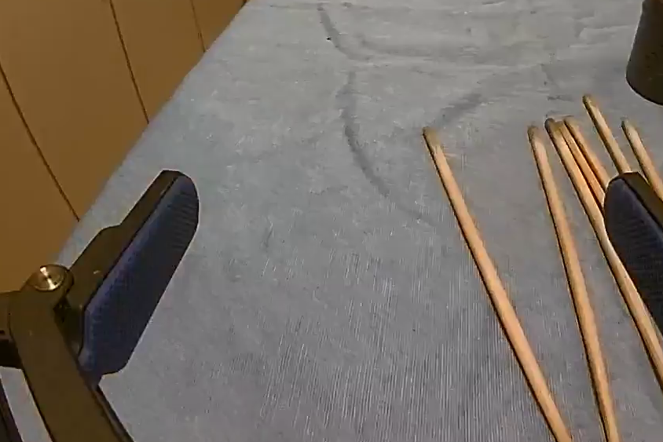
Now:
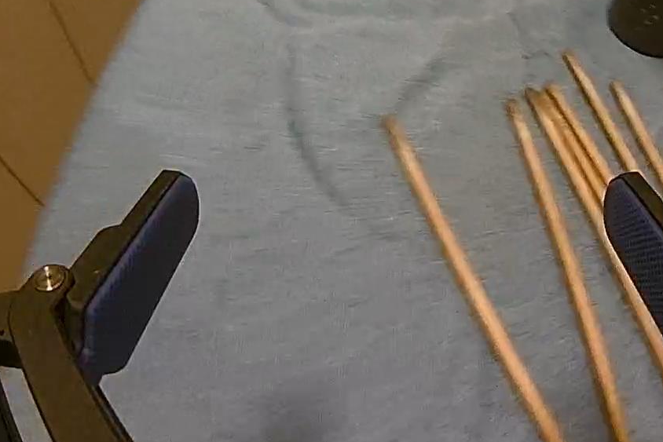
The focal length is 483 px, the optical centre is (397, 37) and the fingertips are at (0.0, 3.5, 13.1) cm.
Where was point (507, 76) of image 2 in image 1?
[532, 110]
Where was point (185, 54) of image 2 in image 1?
[260, 70]
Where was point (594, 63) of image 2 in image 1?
[611, 107]
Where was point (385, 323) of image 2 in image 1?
[403, 282]
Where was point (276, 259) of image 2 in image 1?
[317, 224]
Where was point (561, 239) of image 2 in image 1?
[565, 233]
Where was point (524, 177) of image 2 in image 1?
[538, 185]
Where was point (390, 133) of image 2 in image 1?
[428, 141]
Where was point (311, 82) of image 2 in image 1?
[365, 100]
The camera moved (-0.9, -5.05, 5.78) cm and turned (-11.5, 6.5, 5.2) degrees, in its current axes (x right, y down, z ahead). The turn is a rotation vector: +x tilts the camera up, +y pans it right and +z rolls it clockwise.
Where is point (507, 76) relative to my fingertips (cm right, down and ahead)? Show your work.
Match in image 1: (532, 110)
Lens distortion: small
Without the rotation = (532, 110) rotated by (11.5, -6.5, -5.2) degrees = (475, 2)
Parallax in y = 2 - 76 = -74 px
Pixels from centre = 2 - 37 = -35 px
Depth = (focal length * move down - pixels from centre * move ahead) / parallax = (483 * (-5.05) - (-35) * 5.78) / (-74) = (-2439.15 - (-202.3)) / (-74) = -2236.85 / (-74) = 30.2 cm
Right of the camera = (x - centre x) * depth / focal length = (507 - 397) * 30.2 / 483 = 6.9 cm
Down from the camera = (y - centre y) * depth / focal length = (76 - 37) * 30.2 / 483 = 2.4 cm
From the fingertips = (right, down, depth) - fingertips = (6.9, 2.4, 30.2) - (0.0, 3.5, 13.1) = (6.9, -1.1, 17.1) cm
Between the fingers? no
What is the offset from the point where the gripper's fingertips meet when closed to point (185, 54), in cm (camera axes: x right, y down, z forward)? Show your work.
Match in image 1: (260, 70)
Lens distortion: significant, but it mostly cancels in the depth
Without the rotation = (260, 70) rotated by (11.5, -6.5, -5.2) degrees = (197, -12)
Parallax in y = -12 - 54 = -66 px
Pixels from centre = -12 - 37 = -49 px
Depth = (focal length * move down - pixels from centre * move ahead) / parallax = (483 * (-5.05) - (-49) * 5.78) / (-66) = (-2439.15 - (-283.22)) / (-66) = -2155.93 / (-66) = 32.7 cm
Right of the camera ≈ -15.4 cm
Down from the camera ≈ 1.2 cm
From the fingertips = (right, down, depth) - fingertips = (-15.4, 1.2, 32.7) - (0.0, 3.5, 13.1) = (-15.4, -2.3, 19.6) cm
Between the fingers? no
